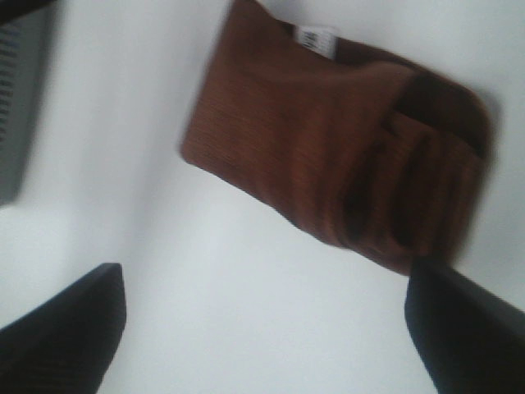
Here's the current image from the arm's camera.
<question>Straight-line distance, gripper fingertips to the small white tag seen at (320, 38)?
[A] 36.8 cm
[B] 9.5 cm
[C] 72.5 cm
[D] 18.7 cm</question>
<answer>[D] 18.7 cm</answer>
